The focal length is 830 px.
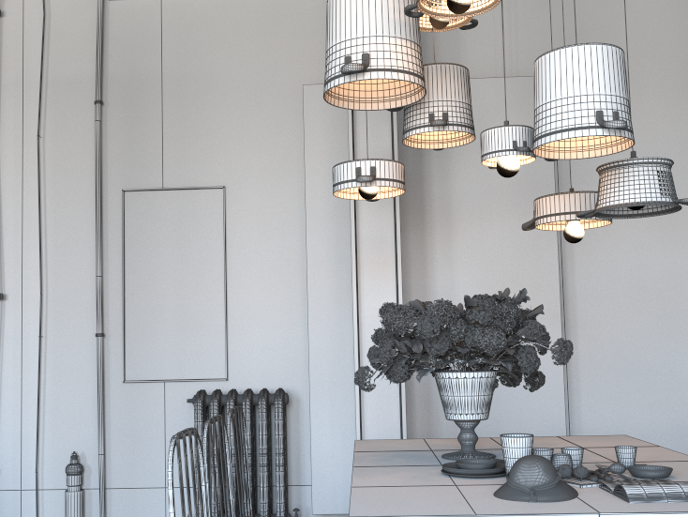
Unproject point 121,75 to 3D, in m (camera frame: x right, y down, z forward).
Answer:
(-1.57, -1.29, 5.86)

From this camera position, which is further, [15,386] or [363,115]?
[15,386]

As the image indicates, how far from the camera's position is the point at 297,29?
5871 mm

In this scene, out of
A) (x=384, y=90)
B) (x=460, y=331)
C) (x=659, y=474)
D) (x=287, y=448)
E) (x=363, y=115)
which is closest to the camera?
(x=659, y=474)

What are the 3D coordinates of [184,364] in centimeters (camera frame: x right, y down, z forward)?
(-109, 72, 562)

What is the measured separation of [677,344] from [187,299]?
3.30 meters

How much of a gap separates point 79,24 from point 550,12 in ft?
10.8

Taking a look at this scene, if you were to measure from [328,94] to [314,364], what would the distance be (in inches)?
95.2

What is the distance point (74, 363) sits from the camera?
5.64 m

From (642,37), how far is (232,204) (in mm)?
3038

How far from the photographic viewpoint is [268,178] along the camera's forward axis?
18.9ft

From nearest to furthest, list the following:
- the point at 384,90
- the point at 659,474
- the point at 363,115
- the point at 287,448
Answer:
the point at 659,474 → the point at 384,90 → the point at 363,115 → the point at 287,448

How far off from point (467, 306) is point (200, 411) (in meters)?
2.79

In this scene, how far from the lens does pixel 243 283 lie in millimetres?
5682

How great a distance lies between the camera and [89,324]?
5.67 m

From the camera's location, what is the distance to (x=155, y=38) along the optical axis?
5886 mm

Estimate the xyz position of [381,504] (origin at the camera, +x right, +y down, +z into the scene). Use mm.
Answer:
(102, 661, 2219)

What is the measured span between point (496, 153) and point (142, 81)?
138 inches

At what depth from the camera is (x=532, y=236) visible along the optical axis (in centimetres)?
550

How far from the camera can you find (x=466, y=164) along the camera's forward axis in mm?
5563

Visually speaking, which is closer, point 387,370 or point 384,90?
point 387,370

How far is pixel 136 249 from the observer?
18.7 ft

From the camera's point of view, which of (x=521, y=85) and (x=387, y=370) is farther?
(x=521, y=85)
